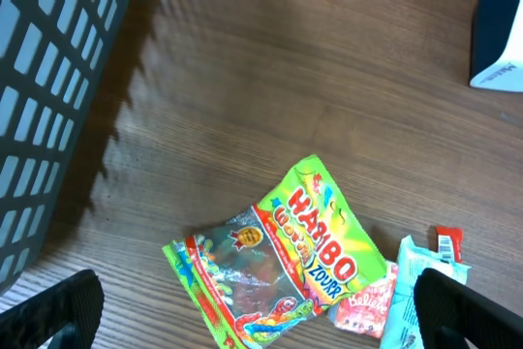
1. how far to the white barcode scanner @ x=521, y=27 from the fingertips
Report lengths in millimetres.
369 mm.
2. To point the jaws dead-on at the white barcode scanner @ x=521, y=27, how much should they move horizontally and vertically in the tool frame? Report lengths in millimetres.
Right 251 mm; up 68 mm.
